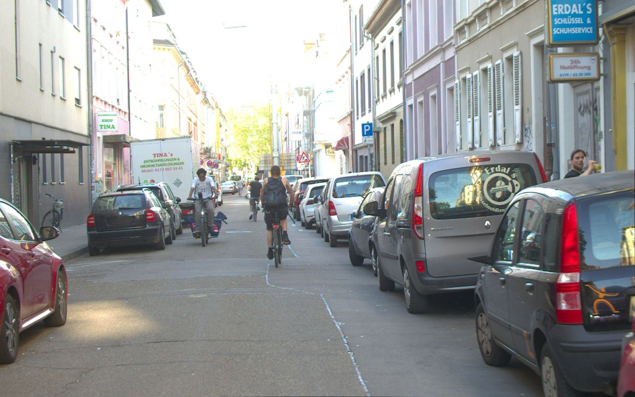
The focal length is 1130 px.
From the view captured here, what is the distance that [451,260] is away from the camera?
12.4 meters

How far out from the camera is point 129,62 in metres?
54.5

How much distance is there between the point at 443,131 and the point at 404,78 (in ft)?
32.6

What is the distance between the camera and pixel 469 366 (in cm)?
943

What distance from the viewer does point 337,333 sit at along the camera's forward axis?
11.3m

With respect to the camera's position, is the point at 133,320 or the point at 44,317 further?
the point at 133,320

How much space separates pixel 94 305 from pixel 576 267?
28.9 feet

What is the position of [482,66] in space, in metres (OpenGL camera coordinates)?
(4.14, 3.15, -28.10)

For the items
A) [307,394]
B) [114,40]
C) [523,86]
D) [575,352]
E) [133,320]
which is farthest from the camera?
[114,40]

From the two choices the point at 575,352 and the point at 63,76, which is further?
the point at 63,76

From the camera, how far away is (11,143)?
2874cm

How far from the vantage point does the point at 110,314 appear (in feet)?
43.7

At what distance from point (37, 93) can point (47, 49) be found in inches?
85.4

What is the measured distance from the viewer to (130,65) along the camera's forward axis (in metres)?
54.5

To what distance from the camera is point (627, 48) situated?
1654cm

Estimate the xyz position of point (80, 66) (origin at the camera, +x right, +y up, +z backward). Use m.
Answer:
(-8.35, 4.51, -40.24)

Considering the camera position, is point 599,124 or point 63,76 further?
point 63,76

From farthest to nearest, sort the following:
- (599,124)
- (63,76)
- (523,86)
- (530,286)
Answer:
(63,76)
(523,86)
(599,124)
(530,286)

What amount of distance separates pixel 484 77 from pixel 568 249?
21.4m

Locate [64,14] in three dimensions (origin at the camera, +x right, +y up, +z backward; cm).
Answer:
(-820, 586, -3711)

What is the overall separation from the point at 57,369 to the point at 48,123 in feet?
82.0

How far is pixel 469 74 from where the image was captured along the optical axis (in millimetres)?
30066

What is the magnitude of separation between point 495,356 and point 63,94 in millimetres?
29219
